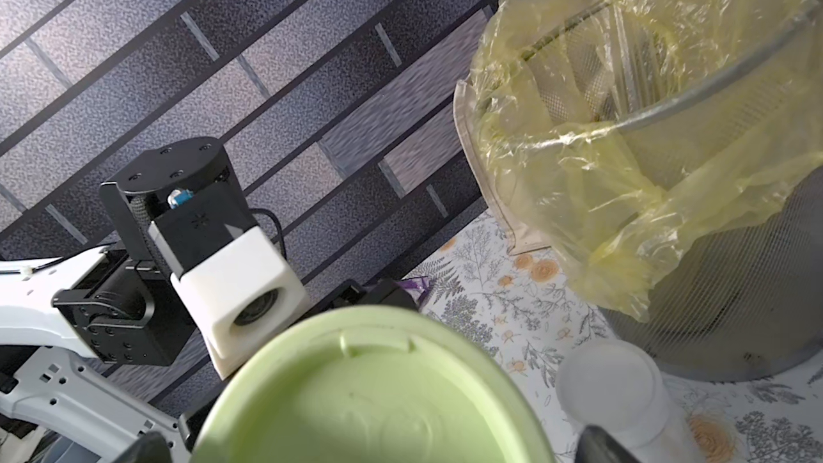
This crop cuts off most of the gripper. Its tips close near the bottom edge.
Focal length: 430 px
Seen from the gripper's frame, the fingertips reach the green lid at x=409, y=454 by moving 0.9 centimetres to the right, 0.0 centimetres down and 0.0 centimetres forward.
